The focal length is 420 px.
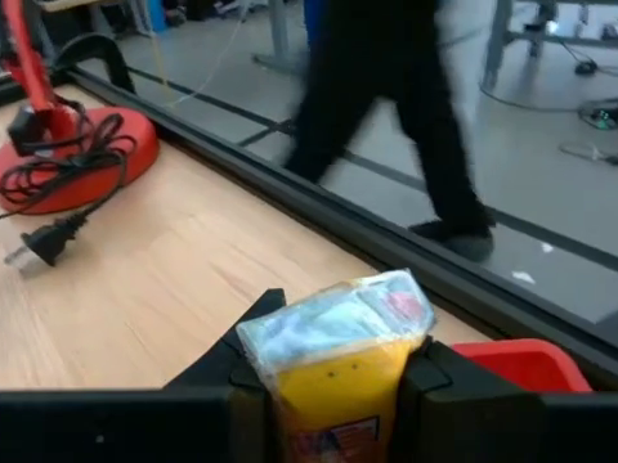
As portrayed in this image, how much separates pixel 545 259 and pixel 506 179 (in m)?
0.460

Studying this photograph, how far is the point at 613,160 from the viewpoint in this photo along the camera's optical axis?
182.3cm

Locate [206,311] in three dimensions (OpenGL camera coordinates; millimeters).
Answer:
(-56, -44, -223)

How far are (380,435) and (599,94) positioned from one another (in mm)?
2734

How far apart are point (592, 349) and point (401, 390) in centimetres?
14.8

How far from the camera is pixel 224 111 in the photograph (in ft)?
8.370

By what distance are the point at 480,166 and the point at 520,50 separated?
56.28 inches

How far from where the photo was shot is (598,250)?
1.438 m

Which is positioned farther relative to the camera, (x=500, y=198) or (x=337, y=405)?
(x=500, y=198)

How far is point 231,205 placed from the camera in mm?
298

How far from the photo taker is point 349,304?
0.067 m

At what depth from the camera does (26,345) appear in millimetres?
212

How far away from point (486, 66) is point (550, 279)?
1517 millimetres

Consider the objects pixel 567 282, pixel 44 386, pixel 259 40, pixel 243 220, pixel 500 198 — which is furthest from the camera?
pixel 259 40

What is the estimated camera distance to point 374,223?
0.243 metres

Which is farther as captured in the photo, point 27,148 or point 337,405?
point 27,148

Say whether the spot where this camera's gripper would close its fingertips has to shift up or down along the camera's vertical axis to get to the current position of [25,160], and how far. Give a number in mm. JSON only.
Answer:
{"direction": "up", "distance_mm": 79}

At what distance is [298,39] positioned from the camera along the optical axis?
10.690 ft

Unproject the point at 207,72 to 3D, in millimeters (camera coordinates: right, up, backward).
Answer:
(-768, 1202, -3081)

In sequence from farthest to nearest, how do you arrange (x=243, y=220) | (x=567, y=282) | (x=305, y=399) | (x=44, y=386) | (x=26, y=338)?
1. (x=567, y=282)
2. (x=243, y=220)
3. (x=26, y=338)
4. (x=44, y=386)
5. (x=305, y=399)

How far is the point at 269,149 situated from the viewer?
212.9 cm

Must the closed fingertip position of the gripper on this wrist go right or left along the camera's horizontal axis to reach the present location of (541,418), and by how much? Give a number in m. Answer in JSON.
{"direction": "right", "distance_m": 0.020}

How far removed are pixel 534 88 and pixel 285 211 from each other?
2565mm

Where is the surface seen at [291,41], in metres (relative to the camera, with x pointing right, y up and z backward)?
(-0.141, 1.460, -3.193)

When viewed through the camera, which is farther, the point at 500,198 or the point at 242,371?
the point at 500,198

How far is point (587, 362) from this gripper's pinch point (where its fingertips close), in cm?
13.0

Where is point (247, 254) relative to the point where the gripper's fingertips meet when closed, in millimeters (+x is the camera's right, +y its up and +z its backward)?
(-39, 5, -148)
